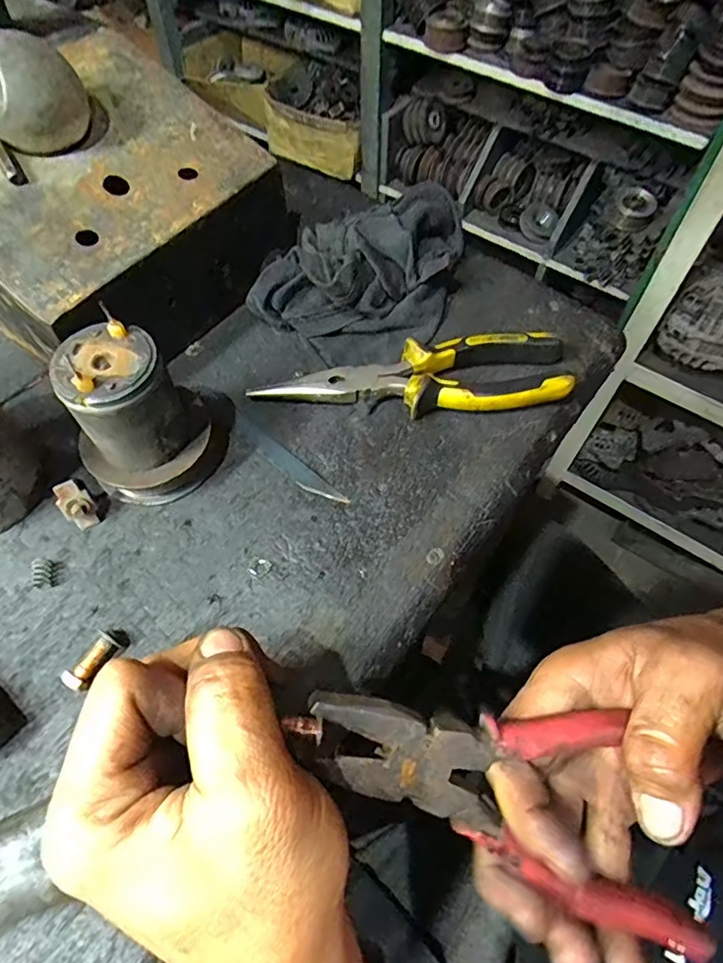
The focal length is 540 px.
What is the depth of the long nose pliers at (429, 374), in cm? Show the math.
Edge pixels: (246, 395), (569, 372)
Actual size parallel to the image plane: about 20.5 cm
Size in pixels = sqrt((569 - 246)^2 + (395 - 372)^2) = 324 px
Distance from the camera = focal length * actual size / size in pixels = 540 * 20.5 / 324 = 34.2 cm
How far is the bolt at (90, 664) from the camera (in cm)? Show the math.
Edge pixels: (123, 630), (67, 688)
Actual size parallel to the image plane: about 3.9 cm
Size in pixels = sqrt((123 - 67)^2 + (688 - 630)^2) = 81 px
Distance from the camera = focal length * actual size / size in pixels = 540 * 3.9 / 81 = 26.0 cm
